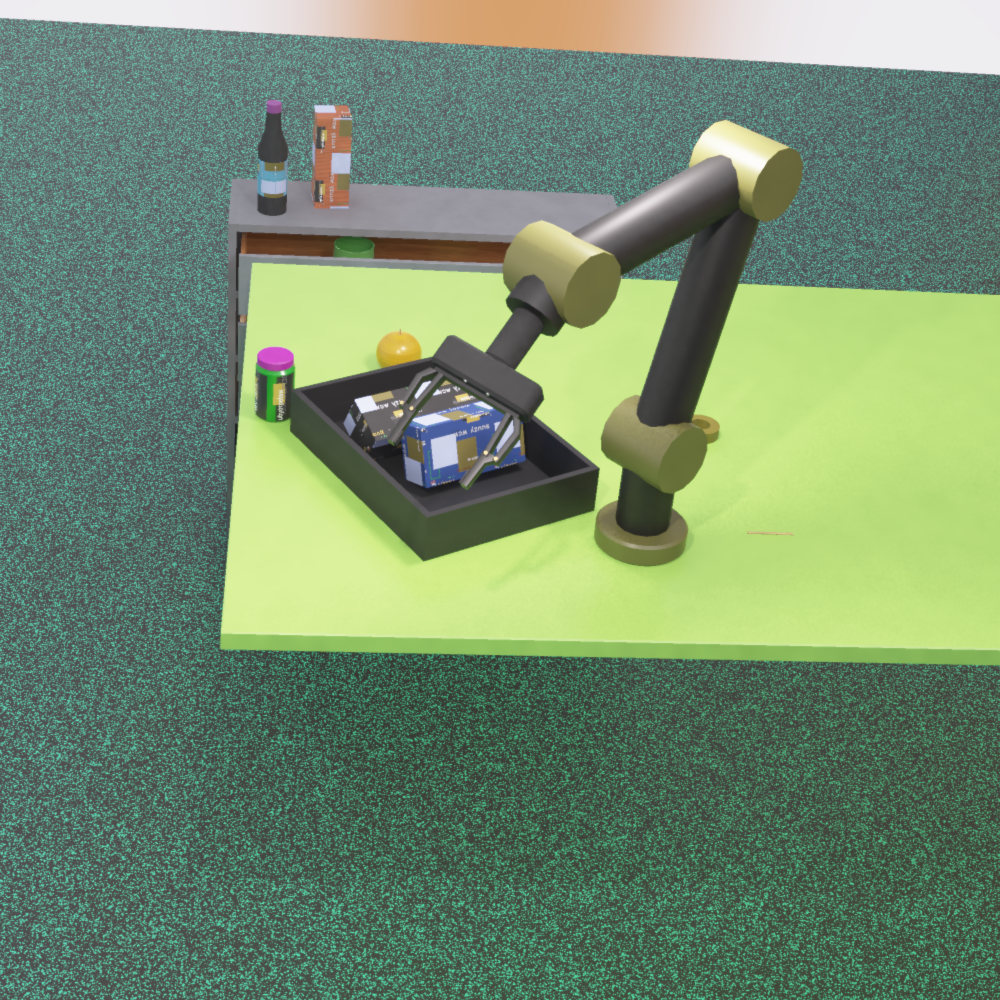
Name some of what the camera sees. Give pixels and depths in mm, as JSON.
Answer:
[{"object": "box", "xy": [453, 443], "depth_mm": 2747}]

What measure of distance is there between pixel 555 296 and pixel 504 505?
1.452 feet

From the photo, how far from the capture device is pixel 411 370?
9.672 ft

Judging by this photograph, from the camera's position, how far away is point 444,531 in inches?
102.57

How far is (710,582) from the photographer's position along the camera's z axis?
262.9 centimetres

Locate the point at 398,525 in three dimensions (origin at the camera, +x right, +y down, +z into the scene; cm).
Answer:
(-14.6, 3.7, 265.1)

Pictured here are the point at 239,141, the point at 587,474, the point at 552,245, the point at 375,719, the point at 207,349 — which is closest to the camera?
the point at 552,245

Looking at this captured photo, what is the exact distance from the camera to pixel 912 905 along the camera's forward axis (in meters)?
3.33

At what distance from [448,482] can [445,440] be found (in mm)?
81

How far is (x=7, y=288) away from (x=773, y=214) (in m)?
3.12

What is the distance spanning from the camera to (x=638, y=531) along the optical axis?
264.8 centimetres

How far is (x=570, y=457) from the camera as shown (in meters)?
2.76

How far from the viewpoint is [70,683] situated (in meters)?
3.66

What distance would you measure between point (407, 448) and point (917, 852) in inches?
53.83

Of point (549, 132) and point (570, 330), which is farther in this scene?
point (549, 132)

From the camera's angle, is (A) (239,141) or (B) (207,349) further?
(A) (239,141)

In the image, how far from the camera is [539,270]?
2.31 metres

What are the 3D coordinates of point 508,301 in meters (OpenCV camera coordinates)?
(0.011, -0.251, 2.336)
